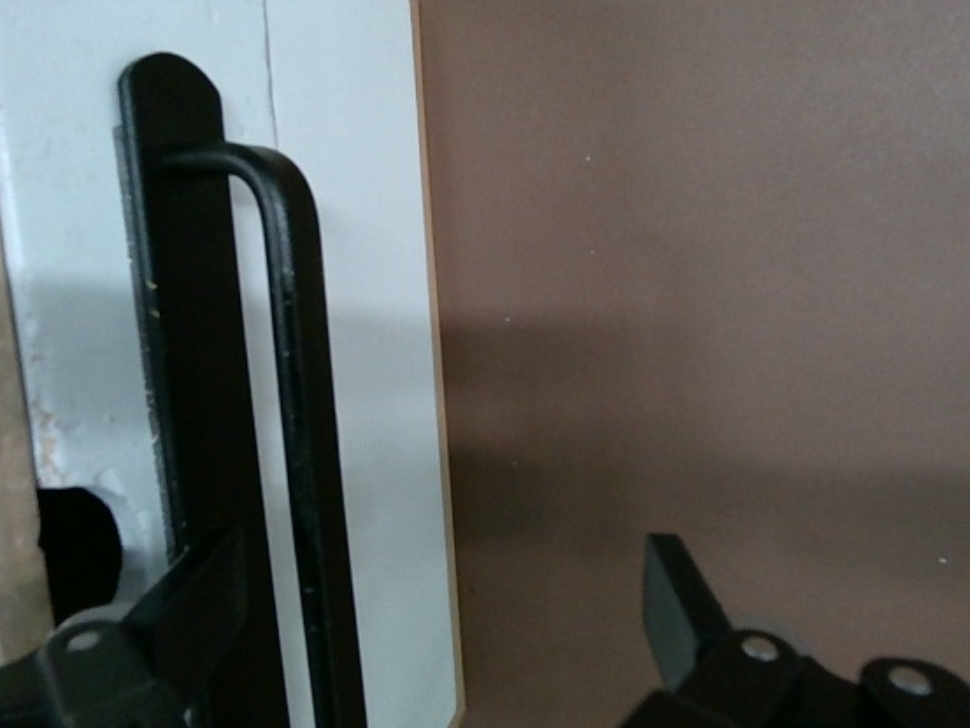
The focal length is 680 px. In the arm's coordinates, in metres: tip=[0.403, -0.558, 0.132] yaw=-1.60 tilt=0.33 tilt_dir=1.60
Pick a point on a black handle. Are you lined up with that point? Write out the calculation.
Black handle: pixel (179, 158)
Going straight down, the gripper lands at: (569, 422)
Offset right in the picture ≈ -0.054 m
Offset up in the picture ≈ 0.098 m
Picture right, in the arm's axes = (cos(yaw), sin(yaw)) = (cos(-1.60), sin(-1.60)) = (-0.029, -1.000)
Picture up, in the arm's axes = (-sin(yaw), cos(yaw)) = (1.000, -0.029)
Move = offset right · picture right + offset up · picture up = -0.054 · (-0.029, -1.000) + 0.098 · (1.000, -0.029) = (0.100, 0.051) m
Goal = tip + move = (0.403, -0.558) + (0.100, 0.051) = (0.503, -0.507) m
Length of the move = √(0.100² + 0.051²) = 0.112 m
Lined up (within 0.02 m)? 0.112 ≥ 0.02, so no
